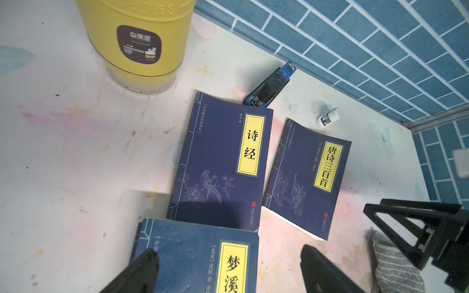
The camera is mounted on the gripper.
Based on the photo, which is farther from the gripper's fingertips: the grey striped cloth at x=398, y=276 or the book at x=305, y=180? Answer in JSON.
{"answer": "grey striped cloth"}
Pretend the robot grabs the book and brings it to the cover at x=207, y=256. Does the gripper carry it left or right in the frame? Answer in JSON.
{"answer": "left"}
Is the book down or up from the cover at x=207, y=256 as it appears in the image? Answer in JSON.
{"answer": "up"}
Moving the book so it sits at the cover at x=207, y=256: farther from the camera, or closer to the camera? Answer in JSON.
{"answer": "closer"}
